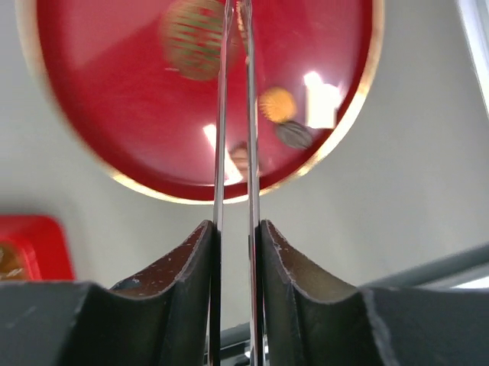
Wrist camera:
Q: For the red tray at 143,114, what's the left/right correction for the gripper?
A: Left by 9.7 cm.
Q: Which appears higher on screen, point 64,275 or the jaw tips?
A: The jaw tips.
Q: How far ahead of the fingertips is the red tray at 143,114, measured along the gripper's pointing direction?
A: Roughly 16.5 cm.
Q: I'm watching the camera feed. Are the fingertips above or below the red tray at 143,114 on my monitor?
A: Below.
